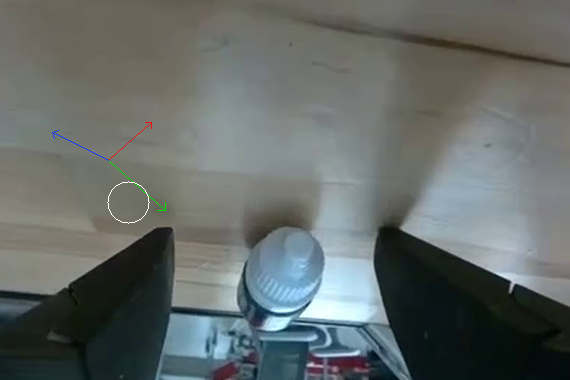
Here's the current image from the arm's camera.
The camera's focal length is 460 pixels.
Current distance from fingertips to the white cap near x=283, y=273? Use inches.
0.4 inches
